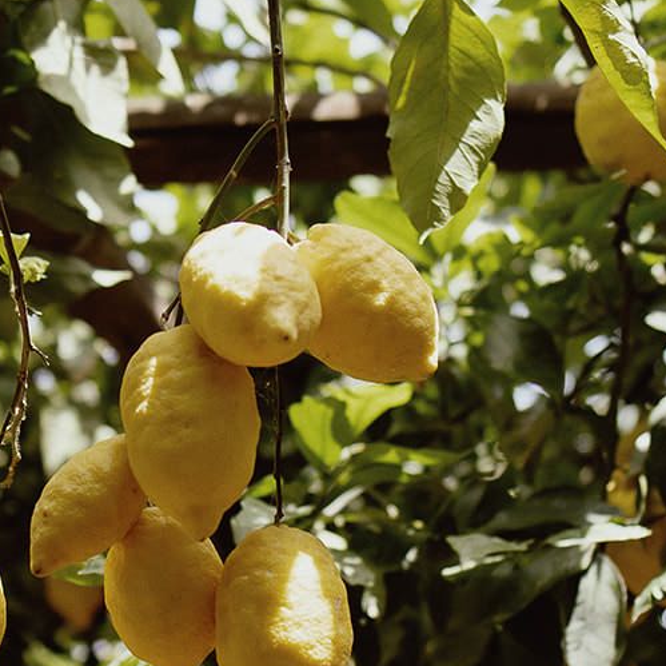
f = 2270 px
Input: Camera-to-weathered wood near (327,138) range? Tell me briefly.
Output: About 1.905 m.
Input: What is the distance between the cluster of lemon near (216,462) and the lemon near (188,427), measured point to point? Tell me briefly.
Output: Around 0.019 m.
Input: Would you say the cluster of lemon near (216,462) lies more than 0.6 m from where the camera is? (Y/N)
Output: Y.
Input: Along the viewing direction, how far away is the lemon near (188,427)? Tell me briefly.
Output: I'd say 0.969 m.
Input: Tell me the distance from the camera to the point at (633,218). Tell me briefly.
Output: Close to 1.925 m.
